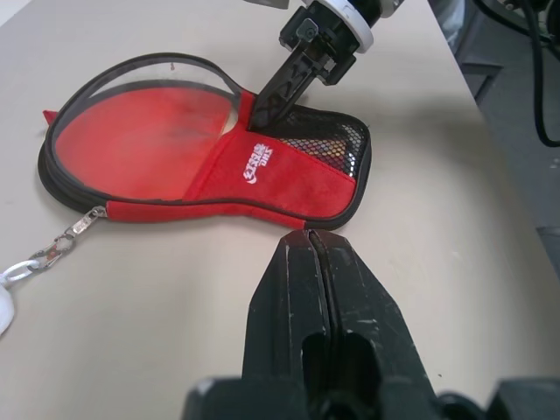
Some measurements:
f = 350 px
Point (x=85, y=247) is how far from the camera, in centimeters?
About 23.3 centimetres.

Could you estimate how far point (x=326, y=57) is from the camera, in centimeters?
Depth: 25.8 centimetres.

Order point (x=227, y=147) and point (x=334, y=262) by distance to the camera: which is closest?
point (x=334, y=262)

Point (x=290, y=299) — depth, in centimeters?
Maybe 6.4 centimetres.

